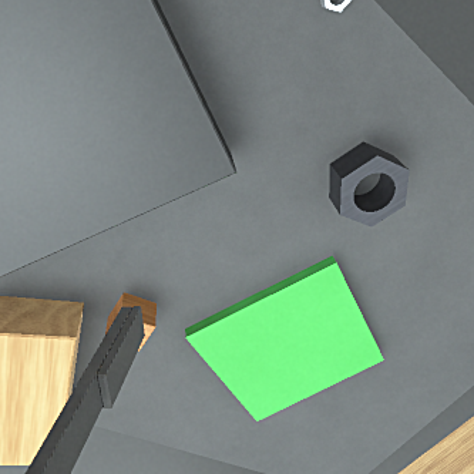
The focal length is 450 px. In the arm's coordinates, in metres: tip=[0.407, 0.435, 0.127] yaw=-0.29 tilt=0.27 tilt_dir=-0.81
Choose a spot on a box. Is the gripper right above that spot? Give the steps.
Box: pixel (46, 94)
Going straight down, the gripper lands at: (249, 141)
Error right in the picture ≈ -0.086 m
Error up in the picture ≈ 0.039 m
Picture right, in the arm's axes = (cos(yaw), sin(yaw)) = (cos(-0.29), sin(-0.29)) = (0.958, -0.286)
Picture up, in the arm's axes = (-sin(yaw), cos(yaw)) = (0.286, 0.958)
Move = error right * picture right + error up * picture up = -0.086 * (0.958, -0.286) + 0.039 * (0.286, 0.958) = (-0.071, 0.062) m
Goal = tip + move = (0.407, 0.435) + (-0.071, 0.062) = (0.336, 0.497) m
Length of the move = sqrt((-0.071)^2 + 0.062^2) = 0.094 m
Lined up (within 0.02 m)? 0.094 >= 0.02, so no
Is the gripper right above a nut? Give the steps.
Nut: pixel (375, 198)
Going straight down, the gripper lands at: (249, 141)
Error right in the picture ≈ 0.071 m
Error up in the picture ≈ -0.038 m
Picture right, in the arm's axes = (cos(yaw), sin(yaw)) = (cos(-0.29), sin(-0.29)) = (0.958, -0.286)
Picture up, in the arm's axes = (-sin(yaw), cos(yaw)) = (0.286, 0.958)
Move = error right * picture right + error up * picture up = 0.071 * (0.958, -0.286) + (-0.038) * (0.286, 0.958) = (0.057, -0.057) m
Goal = tip + move = (0.407, 0.435) + (0.057, -0.057) = (0.464, 0.378) m
Length of the move = sqrt(0.057^2 + (-0.057)^2) = 0.081 m
Lined up (within 0.02 m)? 0.081 >= 0.02, so no
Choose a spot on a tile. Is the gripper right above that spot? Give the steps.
Tile: pixel (288, 340)
Going straight down, the gripper lands at: (249, 141)
Error right in the picture ≈ 0.020 m
Error up in the picture ≈ -0.142 m
Picture right, in the arm's axes = (cos(yaw), sin(yaw)) = (cos(-0.29), sin(-0.29)) = (0.958, -0.286)
Picture up, in the arm's axes = (-sin(yaw), cos(yaw)) = (0.286, 0.958)
Move = error right * picture right + error up * picture up = 0.020 * (0.958, -0.286) + (-0.142) * (0.286, 0.958) = (-0.021, -0.142) m
Goal = tip + move = (0.407, 0.435) + (-0.021, -0.142) = (0.386, 0.293) m
Length of the move = sqrt((-0.021)^2 + (-0.142)^2) = 0.144 m
Lined up (within 0.02 m)? 0.144 >= 0.02, so no
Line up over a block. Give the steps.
Block: pixel (20, 375)
Going straight down, the gripper lands at: (249, 141)
Error right in the picture ≈ -0.134 m
Error up in the picture ≈ -0.111 m
Picture right, in the arm's axes = (cos(yaw), sin(yaw)) = (cos(-0.29), sin(-0.29)) = (0.958, -0.286)
Picture up, in the arm's axes = (-sin(yaw), cos(yaw)) = (0.286, 0.958)
Move = error right * picture right + error up * picture up = -0.134 * (0.958, -0.286) + (-0.111) * (0.286, 0.958) = (-0.160, -0.068) m
Goal = tip + move = (0.407, 0.435) + (-0.160, -0.068) = (0.247, 0.367) m
Length of the move = sqrt((-0.160)^2 + (-0.068)^2) = 0.174 m
Lined up to begin with (within 0.02 m)? 0.174 >= 0.02, so no
